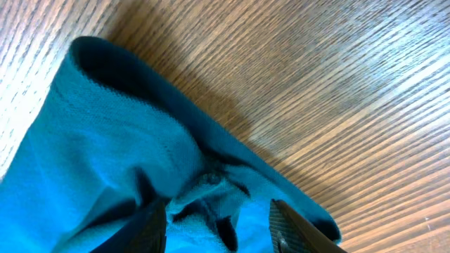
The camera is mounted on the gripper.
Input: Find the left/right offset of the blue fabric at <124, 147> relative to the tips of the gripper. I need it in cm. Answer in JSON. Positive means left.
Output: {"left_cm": 5.3}
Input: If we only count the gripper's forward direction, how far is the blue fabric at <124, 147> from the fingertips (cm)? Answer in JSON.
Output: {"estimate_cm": 3.4}
